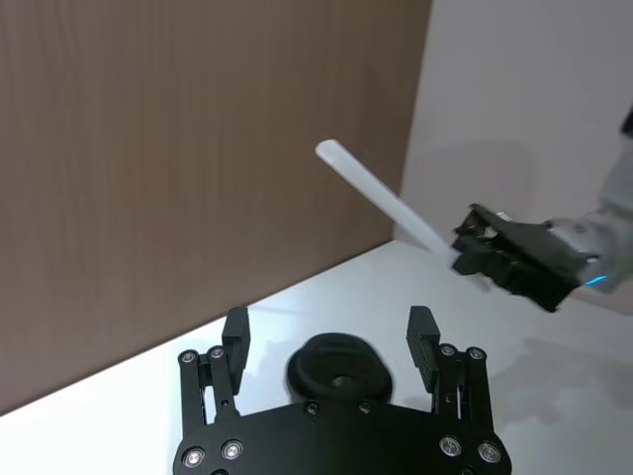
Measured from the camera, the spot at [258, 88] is 45.1 cm away.
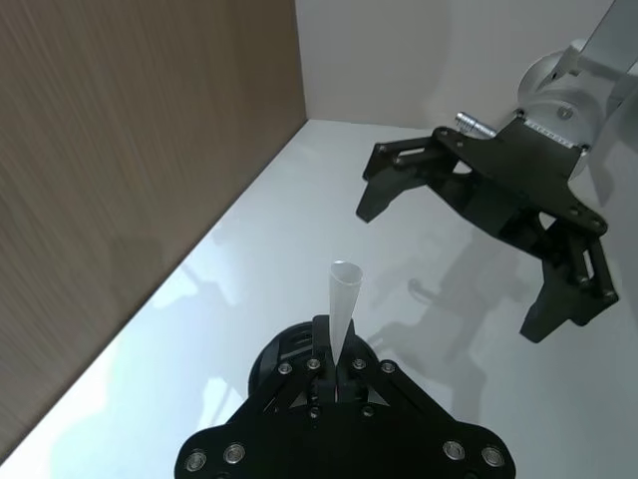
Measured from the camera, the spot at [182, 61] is 43.8 cm away.
